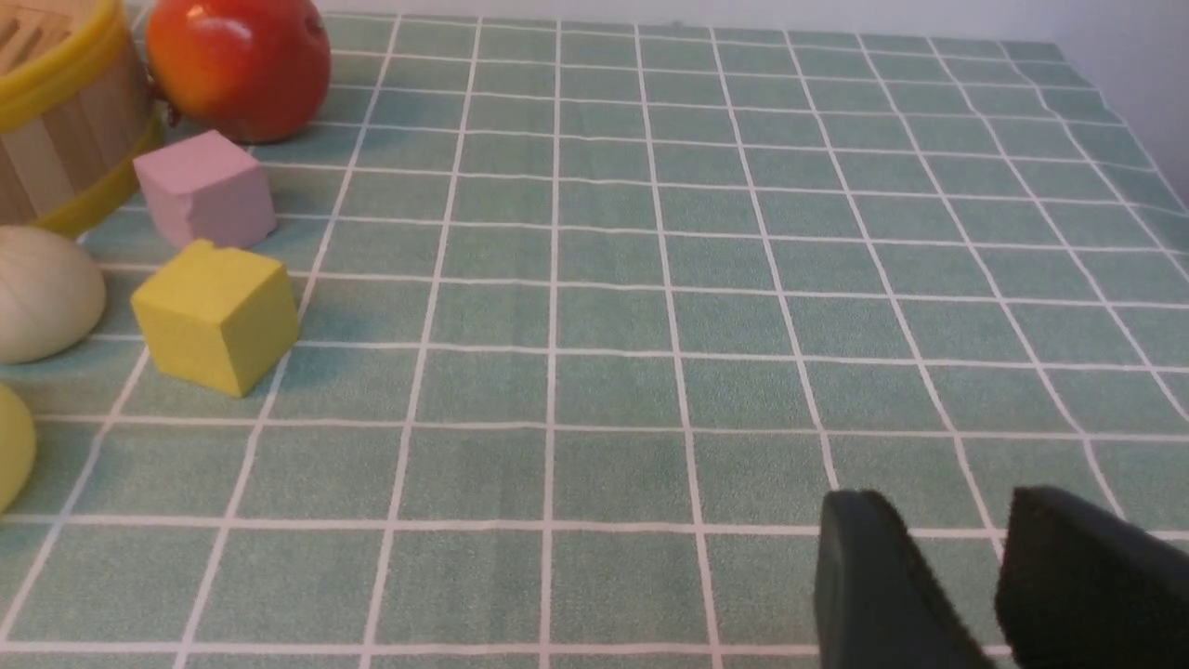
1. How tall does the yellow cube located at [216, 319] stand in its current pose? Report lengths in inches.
1.4 inches
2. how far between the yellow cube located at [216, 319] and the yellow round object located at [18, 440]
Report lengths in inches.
2.5 inches
